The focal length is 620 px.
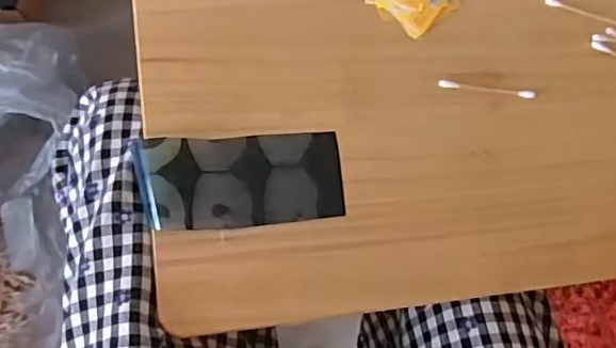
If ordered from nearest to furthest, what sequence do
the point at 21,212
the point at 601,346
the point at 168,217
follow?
the point at 168,217 → the point at 21,212 → the point at 601,346

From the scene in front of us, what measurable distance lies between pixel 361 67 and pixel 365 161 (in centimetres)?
6.9

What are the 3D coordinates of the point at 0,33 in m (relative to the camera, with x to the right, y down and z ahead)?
(-0.376, -0.171, 0.763)

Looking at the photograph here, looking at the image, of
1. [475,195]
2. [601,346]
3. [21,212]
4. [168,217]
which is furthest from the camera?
[601,346]

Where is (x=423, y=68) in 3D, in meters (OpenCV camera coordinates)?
(0.084, -0.077, 0.455)

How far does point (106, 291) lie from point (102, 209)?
5.6 cm

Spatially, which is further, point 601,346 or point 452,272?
point 601,346

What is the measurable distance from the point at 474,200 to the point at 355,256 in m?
0.10

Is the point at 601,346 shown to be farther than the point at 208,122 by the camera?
Yes

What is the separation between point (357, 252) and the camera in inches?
16.80

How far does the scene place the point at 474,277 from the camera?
43.2 cm

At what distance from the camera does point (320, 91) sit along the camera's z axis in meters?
0.44

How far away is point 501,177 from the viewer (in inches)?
17.63

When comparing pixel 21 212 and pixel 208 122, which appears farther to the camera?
pixel 21 212

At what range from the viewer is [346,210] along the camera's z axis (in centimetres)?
42.5

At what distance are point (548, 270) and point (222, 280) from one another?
0.752 ft

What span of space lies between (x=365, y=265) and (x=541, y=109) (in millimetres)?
175

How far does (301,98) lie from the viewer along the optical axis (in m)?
0.44

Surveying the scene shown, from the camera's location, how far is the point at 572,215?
17.76 inches

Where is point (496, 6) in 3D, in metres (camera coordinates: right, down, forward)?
(0.142, -0.126, 0.469)

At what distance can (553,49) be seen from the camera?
0.47 m

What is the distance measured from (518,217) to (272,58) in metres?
0.21

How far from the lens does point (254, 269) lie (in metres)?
0.41
